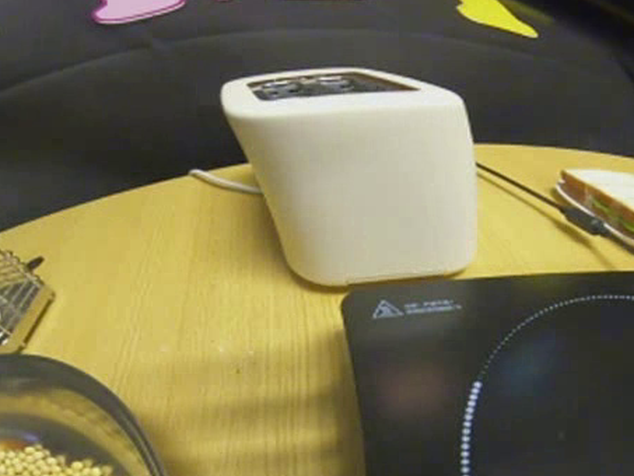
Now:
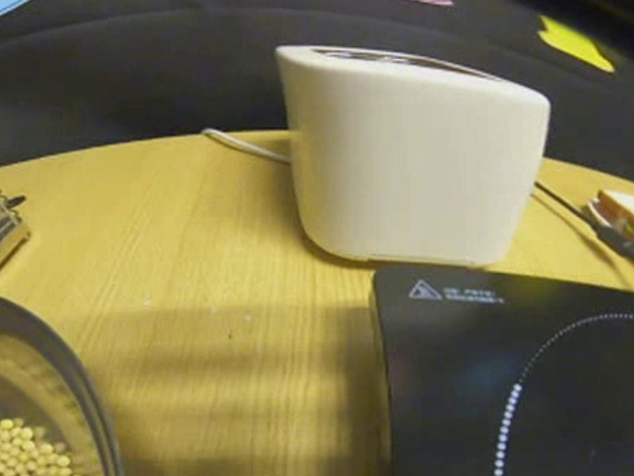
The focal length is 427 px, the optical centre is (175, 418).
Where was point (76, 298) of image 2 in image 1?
[104, 349]
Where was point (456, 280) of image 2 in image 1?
[416, 295]
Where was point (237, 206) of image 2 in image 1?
[230, 245]
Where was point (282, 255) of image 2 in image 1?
[273, 289]
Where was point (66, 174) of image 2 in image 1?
[74, 230]
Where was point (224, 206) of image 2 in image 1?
[219, 246]
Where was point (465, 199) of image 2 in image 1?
[416, 209]
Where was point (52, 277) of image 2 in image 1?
[81, 332]
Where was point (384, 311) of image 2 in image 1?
[352, 334]
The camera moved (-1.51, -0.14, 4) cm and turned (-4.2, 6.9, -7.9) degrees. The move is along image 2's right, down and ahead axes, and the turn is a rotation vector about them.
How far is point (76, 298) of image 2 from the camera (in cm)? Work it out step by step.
Match in image 1: (104, 349)
Lens distortion: too large to triangulate
Depth: about 24.9 cm
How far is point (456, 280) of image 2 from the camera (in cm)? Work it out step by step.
Match in image 1: (416, 295)
Lens distortion: too large to triangulate
Depth: about 14.5 cm
